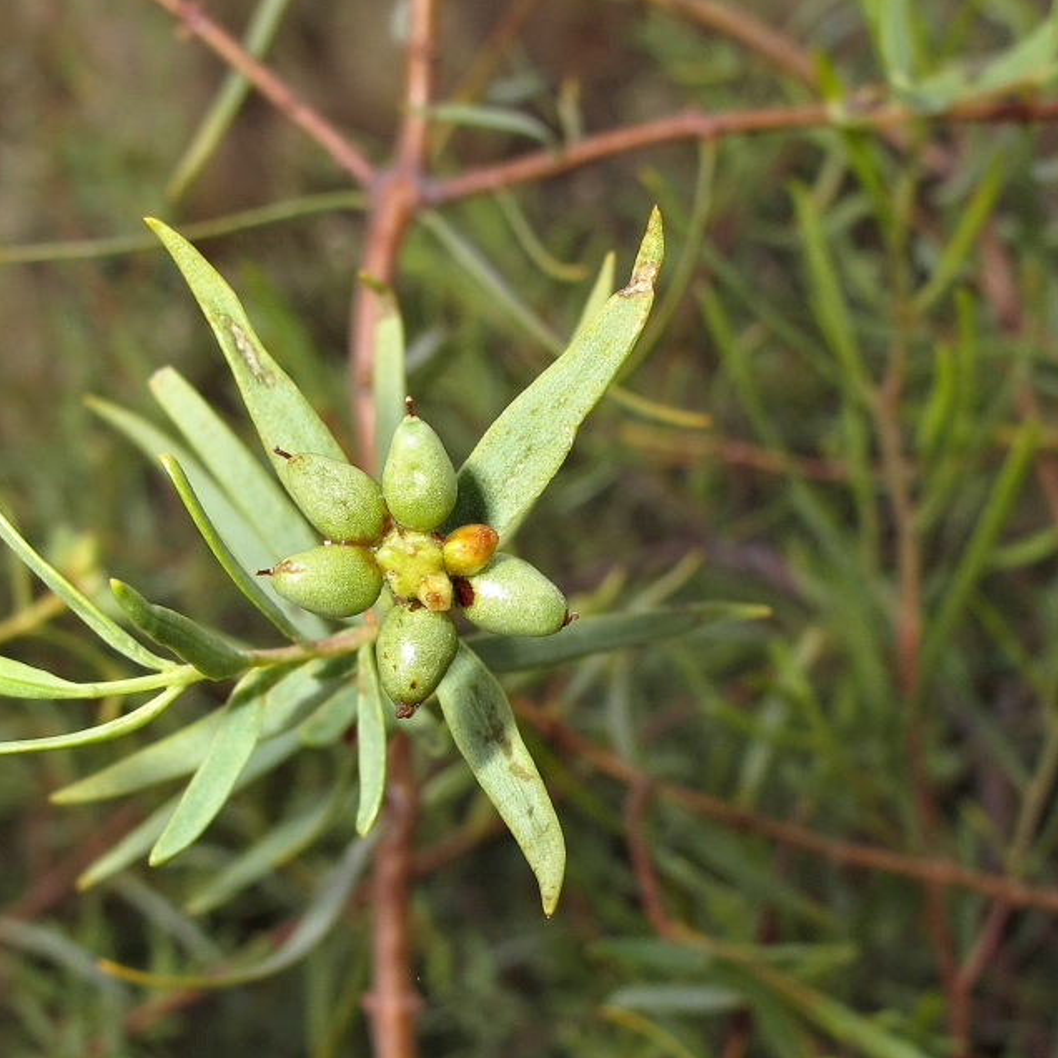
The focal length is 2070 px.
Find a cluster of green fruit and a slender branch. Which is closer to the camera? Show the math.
Cluster of green fruit: pixel (408, 559), depth ≈ 10.8 cm
Slender branch: pixel (820, 840), depth ≈ 18.4 cm
Comparison: 10.8 < 18.4
Answer: cluster of green fruit
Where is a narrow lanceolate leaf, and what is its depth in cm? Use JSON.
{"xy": [25, 746], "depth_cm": 9.4}
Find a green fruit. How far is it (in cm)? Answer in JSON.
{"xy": [418, 476], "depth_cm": 10.6}
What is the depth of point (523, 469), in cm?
11.0
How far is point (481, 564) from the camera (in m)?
0.107
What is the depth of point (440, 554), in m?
0.108
